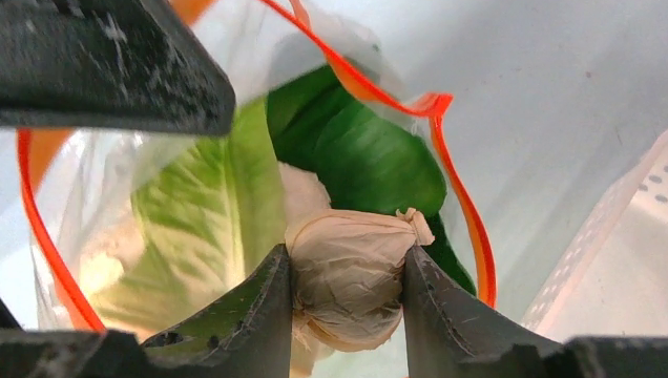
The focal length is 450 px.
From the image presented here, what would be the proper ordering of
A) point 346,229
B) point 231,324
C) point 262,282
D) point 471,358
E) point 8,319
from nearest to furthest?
point 471,358
point 231,324
point 262,282
point 346,229
point 8,319

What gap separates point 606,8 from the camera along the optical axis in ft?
1.255

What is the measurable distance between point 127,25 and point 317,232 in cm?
6.9

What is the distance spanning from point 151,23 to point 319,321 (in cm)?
8.7

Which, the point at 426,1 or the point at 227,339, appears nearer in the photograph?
the point at 227,339

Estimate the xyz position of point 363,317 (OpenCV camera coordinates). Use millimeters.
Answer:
(9, 37, 129)

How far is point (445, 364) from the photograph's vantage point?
0.075 meters

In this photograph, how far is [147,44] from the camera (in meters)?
0.095

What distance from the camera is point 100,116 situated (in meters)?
0.096

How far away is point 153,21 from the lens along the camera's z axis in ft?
0.306

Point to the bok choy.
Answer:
[355,150]

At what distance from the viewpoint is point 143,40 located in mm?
94

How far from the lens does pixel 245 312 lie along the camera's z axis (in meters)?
0.089

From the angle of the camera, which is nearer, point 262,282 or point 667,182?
point 262,282

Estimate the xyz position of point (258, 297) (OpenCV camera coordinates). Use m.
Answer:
(-0.016, 0.023, 0.097)

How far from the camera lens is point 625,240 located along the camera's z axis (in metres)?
0.316

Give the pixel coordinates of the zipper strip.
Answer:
[476,229]

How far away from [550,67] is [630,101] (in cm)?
6.8
